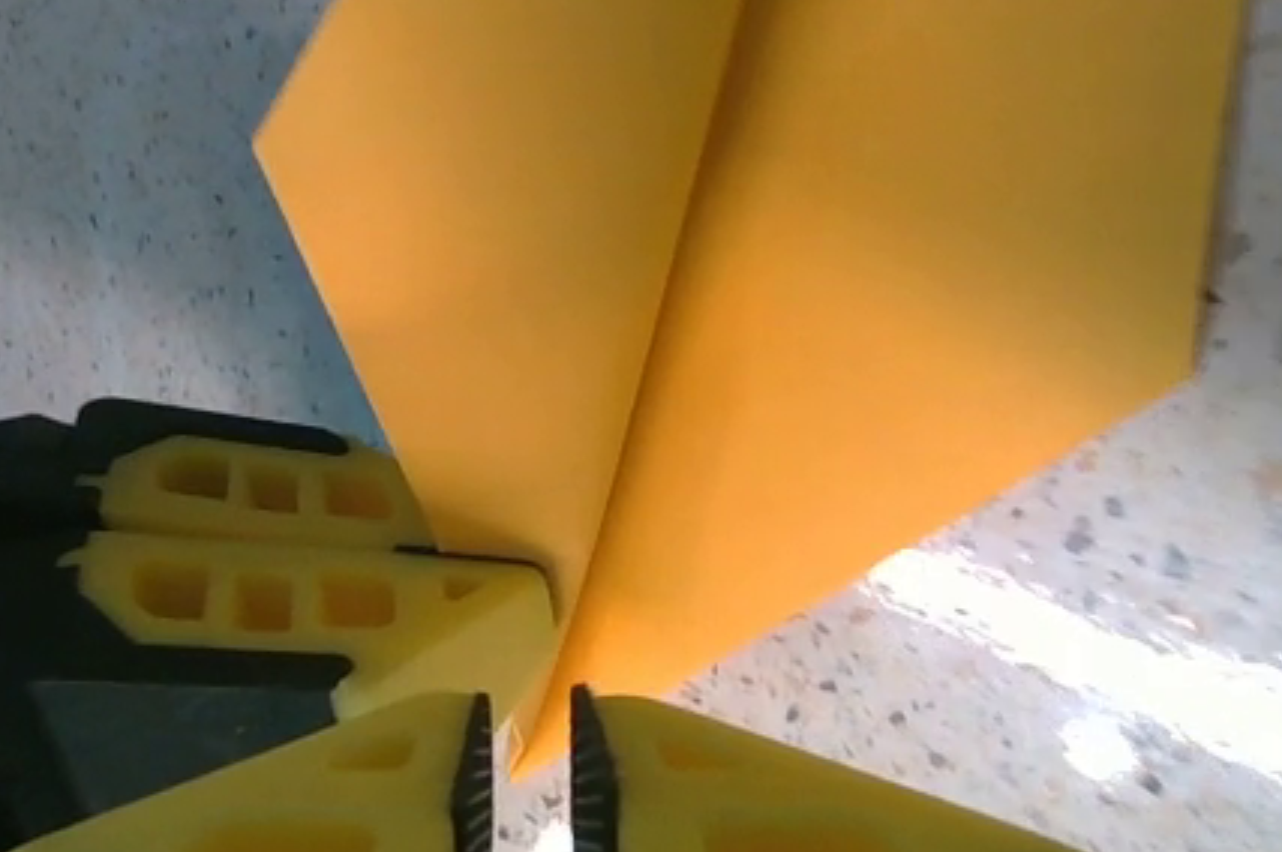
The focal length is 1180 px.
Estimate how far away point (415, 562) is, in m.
0.159
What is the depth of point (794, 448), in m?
0.149
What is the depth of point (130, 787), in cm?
13.9
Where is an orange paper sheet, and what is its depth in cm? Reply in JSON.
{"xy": [740, 139], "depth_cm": 14.4}
